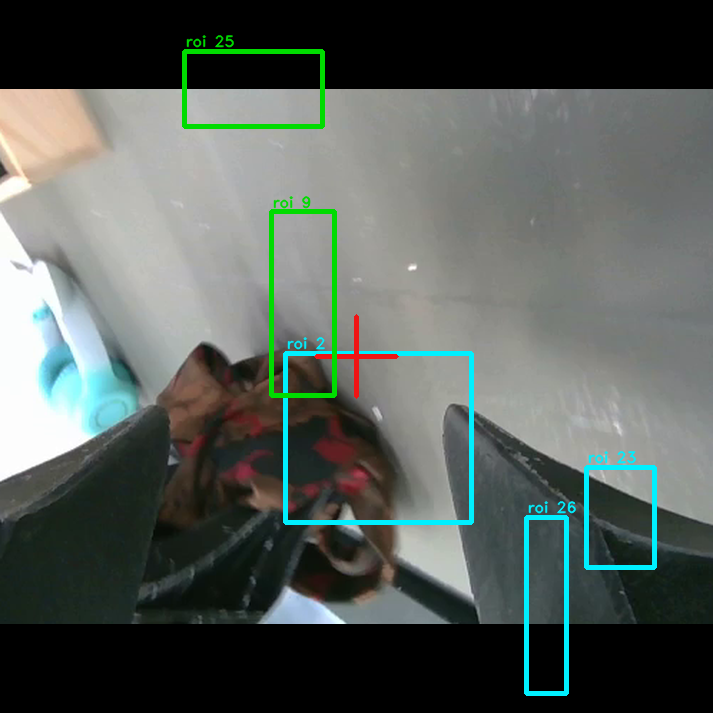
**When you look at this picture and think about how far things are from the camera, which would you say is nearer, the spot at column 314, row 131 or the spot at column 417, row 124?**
spot at column 417, row 124

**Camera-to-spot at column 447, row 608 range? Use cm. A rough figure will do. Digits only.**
33

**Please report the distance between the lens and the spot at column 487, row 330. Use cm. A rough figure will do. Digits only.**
17

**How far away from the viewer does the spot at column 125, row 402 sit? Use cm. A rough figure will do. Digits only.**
55

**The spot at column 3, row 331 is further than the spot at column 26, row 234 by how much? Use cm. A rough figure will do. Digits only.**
12

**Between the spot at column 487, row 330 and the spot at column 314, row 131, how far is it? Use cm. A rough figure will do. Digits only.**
8

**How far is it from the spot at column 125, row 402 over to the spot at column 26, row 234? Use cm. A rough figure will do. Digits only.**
21

